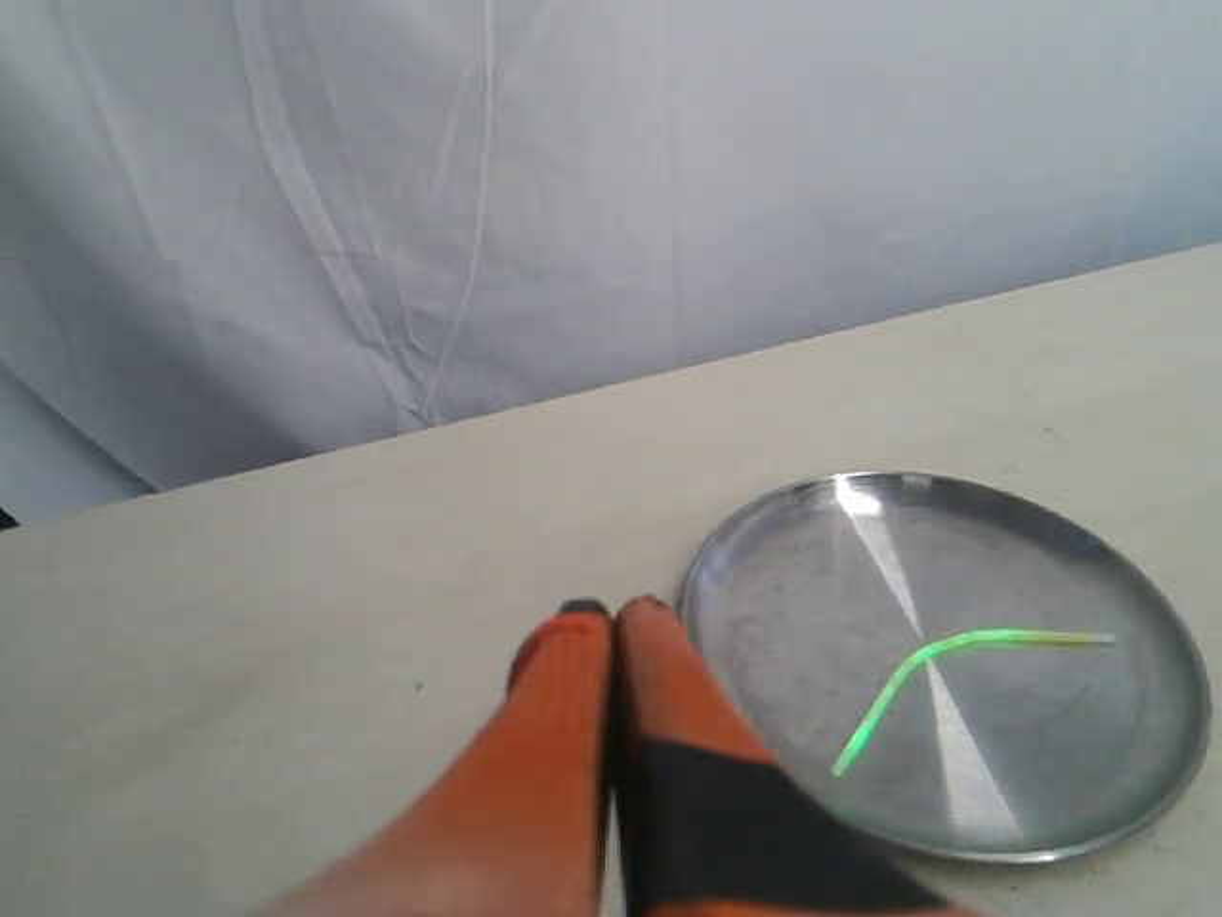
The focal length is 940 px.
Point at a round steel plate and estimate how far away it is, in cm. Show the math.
Location: (1012, 753)
Endpoints: (781, 489), (1125, 833)
Size in the image = √((1125 - 781)² + (833 - 489)²) = 486 px
Real size ≈ 25.4 cm
Depth = focal length · real size / size in the image = 940 · 25.4 / 486 = 49.1 cm
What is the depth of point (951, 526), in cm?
58.3
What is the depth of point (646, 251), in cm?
83.3
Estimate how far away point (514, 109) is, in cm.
73.3
